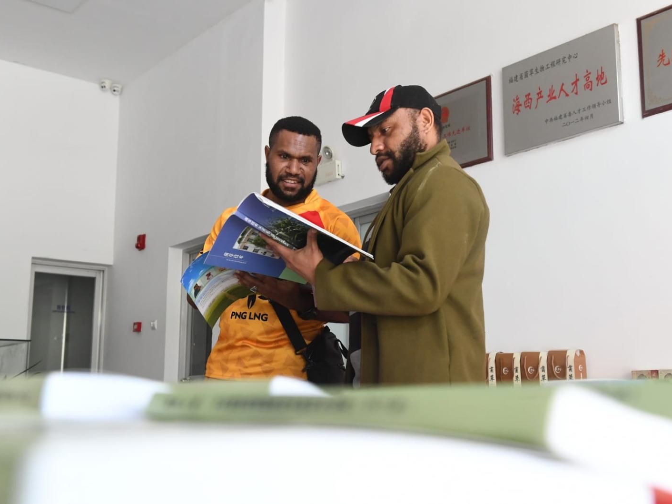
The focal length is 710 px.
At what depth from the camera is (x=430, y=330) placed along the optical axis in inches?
53.8

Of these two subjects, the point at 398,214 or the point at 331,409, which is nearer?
the point at 331,409

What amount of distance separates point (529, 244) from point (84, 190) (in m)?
4.90

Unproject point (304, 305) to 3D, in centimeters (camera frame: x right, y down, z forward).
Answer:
(-8, 13, 176)

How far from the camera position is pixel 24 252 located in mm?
6249

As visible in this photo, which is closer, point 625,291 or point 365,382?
point 365,382

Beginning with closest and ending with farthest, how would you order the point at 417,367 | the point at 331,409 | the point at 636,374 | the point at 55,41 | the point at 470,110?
the point at 331,409 → the point at 417,367 → the point at 636,374 → the point at 470,110 → the point at 55,41

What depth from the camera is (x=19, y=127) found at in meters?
6.38

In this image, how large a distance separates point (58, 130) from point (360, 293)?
19.8ft

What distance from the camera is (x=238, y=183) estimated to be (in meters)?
5.09

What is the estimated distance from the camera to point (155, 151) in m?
6.36

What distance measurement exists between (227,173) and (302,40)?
3.65 ft

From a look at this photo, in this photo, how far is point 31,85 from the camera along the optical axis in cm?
651

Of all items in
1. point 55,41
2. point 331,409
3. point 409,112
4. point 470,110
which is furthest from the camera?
point 55,41

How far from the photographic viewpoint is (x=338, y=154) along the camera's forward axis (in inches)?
171

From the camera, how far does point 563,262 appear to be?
297cm

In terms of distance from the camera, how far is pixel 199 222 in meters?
5.58

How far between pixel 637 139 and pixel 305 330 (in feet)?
5.51

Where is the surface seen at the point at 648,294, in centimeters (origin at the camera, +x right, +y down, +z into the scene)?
(117, 16, 267)

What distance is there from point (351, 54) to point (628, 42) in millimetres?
1891

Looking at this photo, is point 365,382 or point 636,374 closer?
point 365,382

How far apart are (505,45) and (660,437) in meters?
3.37

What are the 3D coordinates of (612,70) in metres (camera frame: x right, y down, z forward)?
(1.11, -0.73, 2.86)
